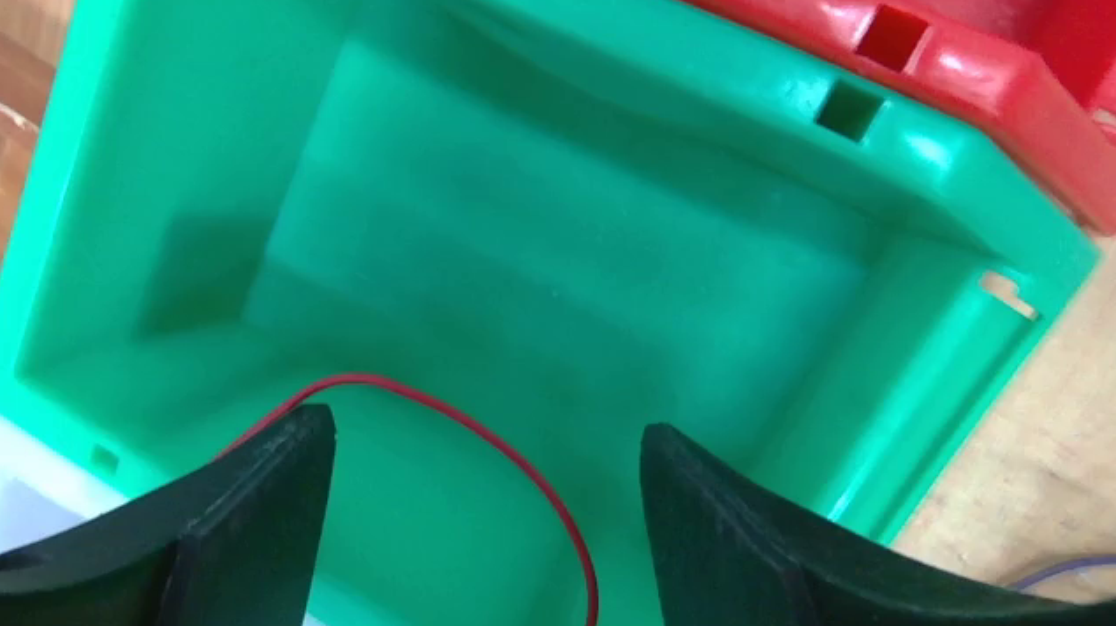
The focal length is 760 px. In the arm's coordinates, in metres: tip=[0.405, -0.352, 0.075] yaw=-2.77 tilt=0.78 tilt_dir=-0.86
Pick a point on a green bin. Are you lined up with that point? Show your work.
Green bin: pixel (426, 162)
Going straight down, the gripper lands at: (550, 380)
Offset right in the picture: about -0.034 m
Offset up in the picture: about 0.055 m
Picture right, in the arm's axes = (cos(yaw), sin(yaw)) = (cos(-2.77), sin(-2.77)) = (-0.932, -0.363)
Picture up, in the arm's axes = (-sin(yaw), cos(yaw)) = (0.363, -0.932)
Move = offset right * picture right + offset up * picture up = -0.034 * (-0.932, -0.363) + 0.055 * (0.363, -0.932) = (0.052, -0.039) m
New position = tip + move = (0.405, -0.352) + (0.052, -0.039) = (0.457, -0.391) m
Distance to move = sqrt(0.052^2 + (-0.039)^2) = 0.065 m
Lined up (within 0.02 m)? 0.065 >= 0.02, so no
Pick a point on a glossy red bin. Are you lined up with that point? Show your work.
Glossy red bin: pixel (1032, 13)
Going straight down, the gripper lands at: (550, 380)
Offset right in the picture: about 0.099 m
Offset up in the picture: about 0.085 m
Picture right, in the arm's axes = (cos(yaw), sin(yaw)) = (cos(-2.77), sin(-2.77)) = (-0.932, -0.363)
Picture up, in the arm's axes = (-sin(yaw), cos(yaw)) = (0.363, -0.932)
Move = offset right * picture right + offset up * picture up = 0.099 * (-0.932, -0.363) + 0.085 * (0.363, -0.932) = (-0.061, -0.115) m
New position = tip + move = (0.405, -0.352) + (-0.061, -0.115) = (0.344, -0.467) m
Distance to move = sqrt((-0.061)^2 + (-0.115)^2) = 0.130 m
Lined up (within 0.02 m)? 0.130 >= 0.02, so no
